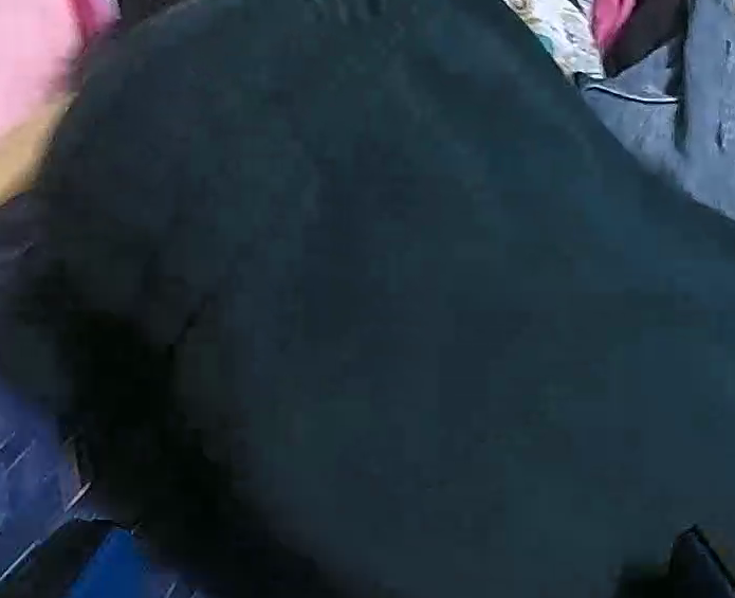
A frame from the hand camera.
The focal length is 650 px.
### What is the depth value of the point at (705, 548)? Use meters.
0.087

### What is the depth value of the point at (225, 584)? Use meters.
0.099

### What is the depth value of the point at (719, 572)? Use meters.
0.084

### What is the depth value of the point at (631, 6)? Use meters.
0.365

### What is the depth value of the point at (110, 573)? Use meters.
0.089

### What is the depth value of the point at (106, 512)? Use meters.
0.099

